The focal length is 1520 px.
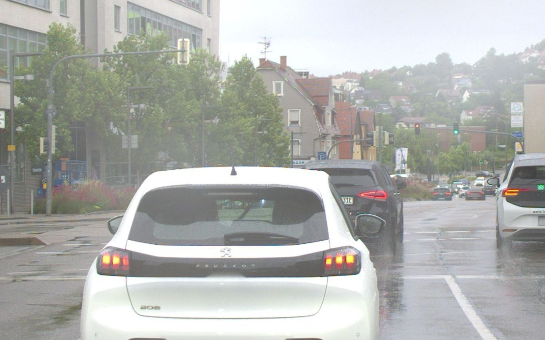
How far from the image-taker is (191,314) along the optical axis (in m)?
8.00

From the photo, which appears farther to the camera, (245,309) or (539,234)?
(539,234)

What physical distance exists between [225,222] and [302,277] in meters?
0.50

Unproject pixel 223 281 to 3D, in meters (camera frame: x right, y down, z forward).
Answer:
(-0.26, 0.58, 7.99)

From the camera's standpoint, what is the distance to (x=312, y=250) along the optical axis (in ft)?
26.4

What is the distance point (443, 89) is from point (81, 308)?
7.38 feet

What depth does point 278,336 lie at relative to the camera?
7913 millimetres

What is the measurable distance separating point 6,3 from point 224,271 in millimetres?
70286

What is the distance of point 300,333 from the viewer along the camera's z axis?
7926 millimetres

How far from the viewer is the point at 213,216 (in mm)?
8030

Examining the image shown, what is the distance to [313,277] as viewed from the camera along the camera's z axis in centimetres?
806

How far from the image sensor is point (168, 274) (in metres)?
8.04

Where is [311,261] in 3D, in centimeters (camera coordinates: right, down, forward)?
(21, 48, 806)

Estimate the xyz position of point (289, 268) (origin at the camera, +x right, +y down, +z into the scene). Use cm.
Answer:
(9, 51, 800)

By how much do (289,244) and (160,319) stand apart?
2.59 ft

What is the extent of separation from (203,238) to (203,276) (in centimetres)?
20

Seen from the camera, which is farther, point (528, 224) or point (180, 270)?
point (528, 224)

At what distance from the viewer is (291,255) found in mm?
8042

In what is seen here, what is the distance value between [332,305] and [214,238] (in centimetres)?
72

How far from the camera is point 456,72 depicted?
7995 mm

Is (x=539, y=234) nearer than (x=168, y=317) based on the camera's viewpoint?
No
